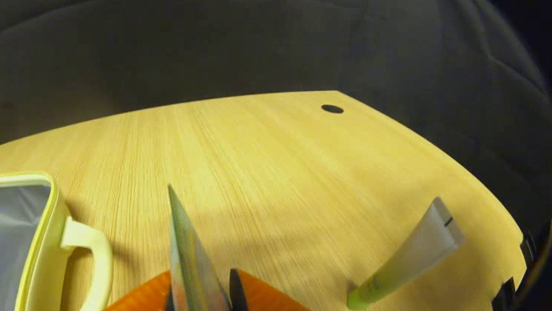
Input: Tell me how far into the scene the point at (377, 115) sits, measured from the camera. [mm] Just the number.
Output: 584
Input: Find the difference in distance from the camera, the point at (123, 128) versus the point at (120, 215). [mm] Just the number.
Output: 183
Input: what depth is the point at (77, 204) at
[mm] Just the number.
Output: 224
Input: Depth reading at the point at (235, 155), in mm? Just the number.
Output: 361
